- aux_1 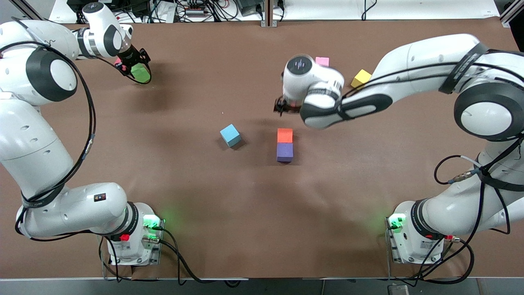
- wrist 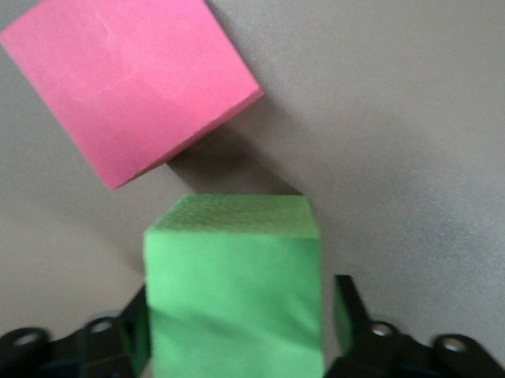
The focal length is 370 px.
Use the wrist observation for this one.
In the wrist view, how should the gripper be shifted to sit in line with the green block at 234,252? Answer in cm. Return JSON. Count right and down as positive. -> {"right_cm": -0.3, "down_cm": -3.6}
